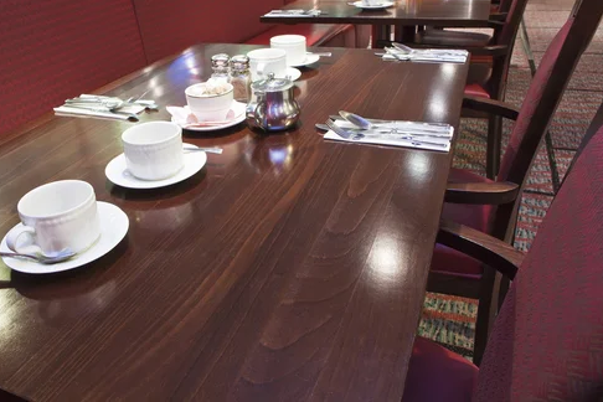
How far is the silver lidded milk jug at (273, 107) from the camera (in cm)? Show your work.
Edge pixels: (273, 76), (273, 132)
Physical size ~ 10.6 cm
Size in the image = 132 - 76 = 56 px
Focal length ~ 530 px
Distance from the camera = focal length * physical size / size in the image = 530 * 10.6 / 56 = 100.3 cm
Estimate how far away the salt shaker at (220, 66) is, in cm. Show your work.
Edge pixels: (221, 53), (221, 79)
Physical size ~ 6.4 cm
Size in the image = 79 - 53 = 26 px
Distance from the camera = focal length * physical size / size in the image = 530 * 6.4 / 26 = 130.5 cm
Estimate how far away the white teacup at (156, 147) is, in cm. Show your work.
Edge pixels: (123, 150), (183, 151)
Physical size ~ 9.6 cm
Size in the image = sqrt((183 - 123)**2 + (151 - 150)**2) = 60 px
Distance from the camera = focal length * physical size / size in the image = 530 * 9.6 / 60 = 84.8 cm
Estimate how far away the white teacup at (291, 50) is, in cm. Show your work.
Edge pixels: (269, 46), (306, 46)
Physical size ~ 10.0 cm
Size in the image = 306 - 269 = 37 px
Distance from the camera = focal length * physical size / size in the image = 530 * 10.0 / 37 = 143.2 cm
